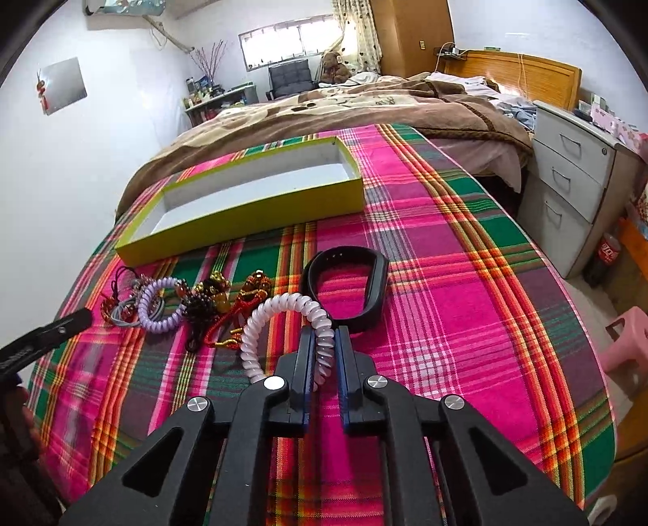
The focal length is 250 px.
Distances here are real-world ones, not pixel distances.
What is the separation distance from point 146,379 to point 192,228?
0.456 feet

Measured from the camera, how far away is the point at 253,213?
0.207 metres

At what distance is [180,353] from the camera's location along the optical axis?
0.480 feet

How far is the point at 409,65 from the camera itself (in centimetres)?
150.8

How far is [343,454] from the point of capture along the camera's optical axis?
0.091 metres

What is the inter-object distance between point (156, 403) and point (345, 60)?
10.327 ft

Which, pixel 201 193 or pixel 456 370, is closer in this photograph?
pixel 456 370

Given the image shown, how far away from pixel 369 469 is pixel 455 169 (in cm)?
30.6

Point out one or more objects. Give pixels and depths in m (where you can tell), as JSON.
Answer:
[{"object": "shallow yellow-green box", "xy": [259, 202], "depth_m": 0.199}, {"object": "purple coil bracelet", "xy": [158, 308]}, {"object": "grey drawer cabinet", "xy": [575, 178]}, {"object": "black band", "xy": [348, 283]}, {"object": "pink stool", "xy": [628, 344]}, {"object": "plaid cloth", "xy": [466, 283], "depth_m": 0.145}]

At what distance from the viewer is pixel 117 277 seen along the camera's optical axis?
221 millimetres

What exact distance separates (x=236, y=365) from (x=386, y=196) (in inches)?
7.67

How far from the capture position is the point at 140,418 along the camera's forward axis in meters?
0.110

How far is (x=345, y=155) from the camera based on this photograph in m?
0.263

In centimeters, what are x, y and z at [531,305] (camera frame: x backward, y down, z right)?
(-12.0, 2.2, 13.8)

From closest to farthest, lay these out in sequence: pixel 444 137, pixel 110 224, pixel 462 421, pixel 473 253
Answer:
pixel 462 421
pixel 473 253
pixel 444 137
pixel 110 224

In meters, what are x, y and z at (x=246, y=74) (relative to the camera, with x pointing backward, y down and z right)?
(-2.136, -2.304, -0.883)

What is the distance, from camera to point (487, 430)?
0.047 m

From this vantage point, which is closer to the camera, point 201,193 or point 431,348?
point 431,348
